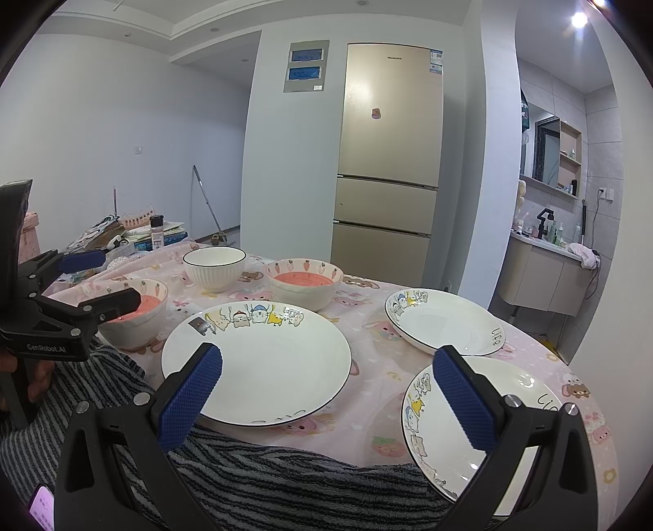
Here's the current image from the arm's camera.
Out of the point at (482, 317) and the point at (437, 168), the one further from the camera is the point at (437, 168).
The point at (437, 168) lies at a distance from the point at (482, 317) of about 98 centimeters.
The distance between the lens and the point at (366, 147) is 115 centimeters.
